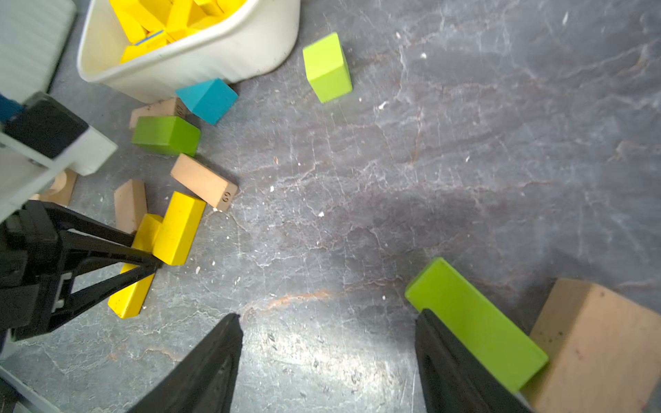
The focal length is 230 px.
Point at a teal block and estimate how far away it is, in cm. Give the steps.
Pixel: (208, 99)
Edges: (191, 112), (221, 79)
Span in pixels = √((221 - 191)² + (112 - 79)²) = 45 px
Physical span ≈ 4.1 cm
Depth = focal length · physical span / span in pixels = 230 · 4.1 / 45 = 21.0 cm
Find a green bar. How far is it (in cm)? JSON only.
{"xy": [475, 328], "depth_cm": 11.4}
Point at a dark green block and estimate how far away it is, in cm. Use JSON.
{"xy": [166, 135], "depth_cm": 22.6}
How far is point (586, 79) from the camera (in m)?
0.14
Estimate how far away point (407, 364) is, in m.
0.15
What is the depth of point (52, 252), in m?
0.16
